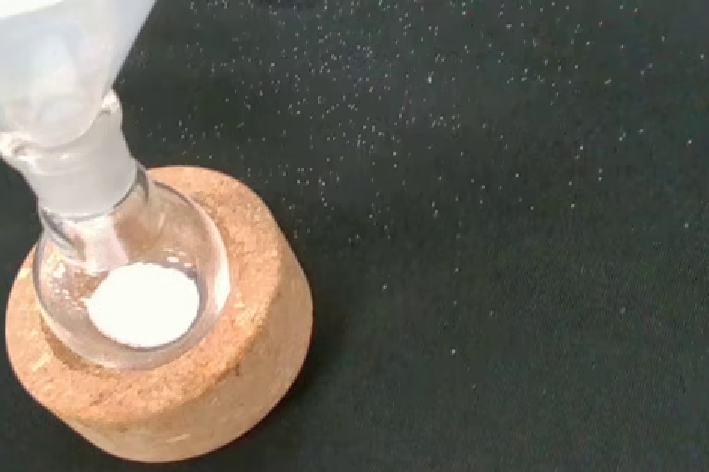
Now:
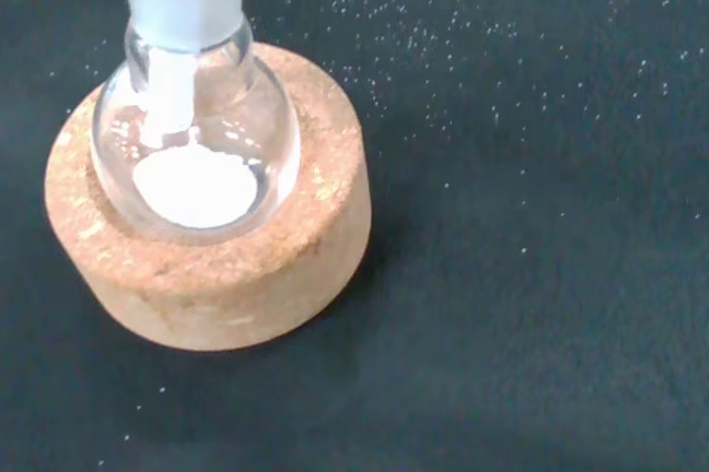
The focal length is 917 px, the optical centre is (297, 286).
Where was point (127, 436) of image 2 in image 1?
out of view
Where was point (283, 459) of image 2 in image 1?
out of view
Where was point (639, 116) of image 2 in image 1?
[572, 206]
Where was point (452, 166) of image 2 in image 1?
[390, 266]
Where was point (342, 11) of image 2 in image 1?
[297, 113]
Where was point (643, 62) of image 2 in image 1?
[580, 148]
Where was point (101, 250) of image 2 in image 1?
[46, 382]
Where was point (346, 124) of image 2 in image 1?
[268, 246]
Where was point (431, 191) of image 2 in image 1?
[369, 293]
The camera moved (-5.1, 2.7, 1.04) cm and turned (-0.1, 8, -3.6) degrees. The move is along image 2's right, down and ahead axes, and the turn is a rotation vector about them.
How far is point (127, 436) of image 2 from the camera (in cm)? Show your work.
Match in image 1: out of view, so can't triangulate
Depth ≈ 21.7 cm
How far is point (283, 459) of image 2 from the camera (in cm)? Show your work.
Match in image 1: out of view, so can't triangulate
Depth ≈ 20.9 cm
